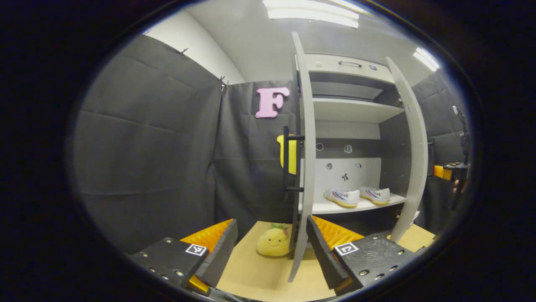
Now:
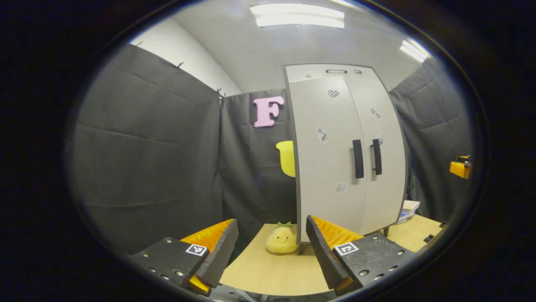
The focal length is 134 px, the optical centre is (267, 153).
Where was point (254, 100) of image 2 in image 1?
[258, 90]
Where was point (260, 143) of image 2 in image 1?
[260, 134]
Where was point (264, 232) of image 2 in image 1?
[255, 231]
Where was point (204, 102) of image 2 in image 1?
[205, 89]
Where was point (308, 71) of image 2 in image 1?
[320, 61]
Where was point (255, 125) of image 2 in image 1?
[257, 115]
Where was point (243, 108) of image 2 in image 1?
[246, 97]
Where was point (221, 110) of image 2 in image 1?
[222, 98]
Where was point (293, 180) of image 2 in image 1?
[292, 176]
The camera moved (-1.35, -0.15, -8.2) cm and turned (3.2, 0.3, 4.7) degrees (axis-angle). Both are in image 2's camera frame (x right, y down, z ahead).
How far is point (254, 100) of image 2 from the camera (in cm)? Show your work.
Same point in image 1: (258, 90)
Lens distortion: too large to triangulate
Depth ≈ 143.3 cm
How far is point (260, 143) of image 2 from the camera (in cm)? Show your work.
Same point in image 1: (260, 134)
Lens distortion: small
With the camera's turn undone = (260, 134) rotated by (-3.2, -0.3, -4.7) degrees = (258, 142)
Shift in x = 258 - 260 = -2 px, too small to triangulate
Depth ≈ 131.3 cm
